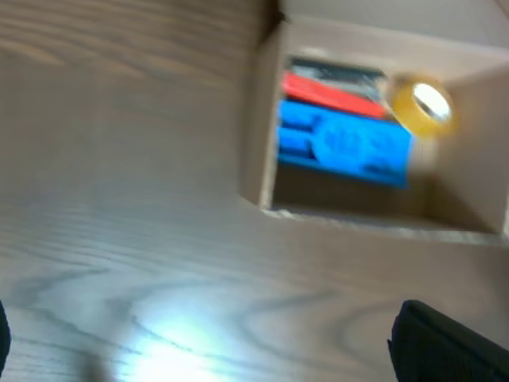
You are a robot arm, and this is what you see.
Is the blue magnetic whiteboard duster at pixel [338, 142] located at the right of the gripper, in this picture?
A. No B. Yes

B. Yes

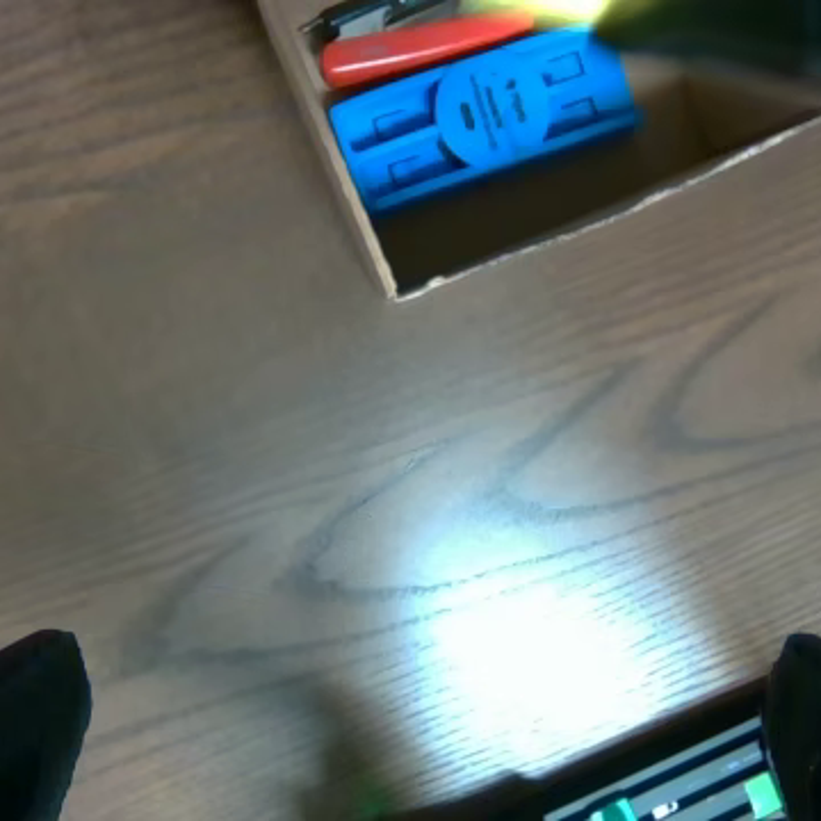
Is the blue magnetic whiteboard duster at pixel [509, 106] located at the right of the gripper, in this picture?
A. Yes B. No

A. Yes

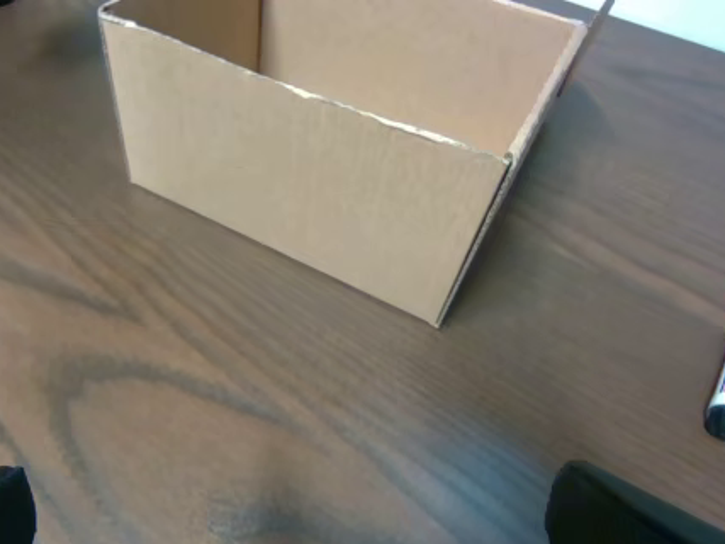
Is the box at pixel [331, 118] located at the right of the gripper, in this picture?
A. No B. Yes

B. Yes

